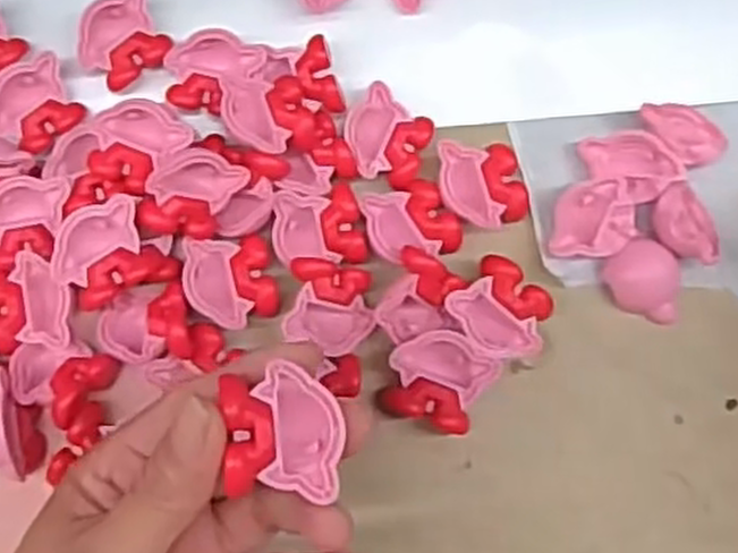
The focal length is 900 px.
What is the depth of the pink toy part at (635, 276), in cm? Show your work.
Opposite edges: (648, 238), (648, 319)
Actual span ~ 3.1 cm
Span in the image = 319 - 238 = 81 px
Distance = focal length * actual span / span in the image = 900 * 3.1 / 81 = 34.4 cm
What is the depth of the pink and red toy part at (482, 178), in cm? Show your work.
Opposite edges: (438, 186), (525, 186)
Actual span ~ 3.4 cm
Span in the image = 525 - 438 = 87 px
Distance = focal length * actual span / span in the image = 900 * 3.4 / 87 = 35.2 cm
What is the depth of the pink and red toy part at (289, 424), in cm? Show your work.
Opposite edges: (283, 360), (284, 493)
Actual span ~ 3.6 cm
Span in the image = sqrt((284 - 283)**2 + (493 - 360)**2) = 133 px
Distance = focal length * actual span / span in the image = 900 * 3.6 / 133 = 24.4 cm
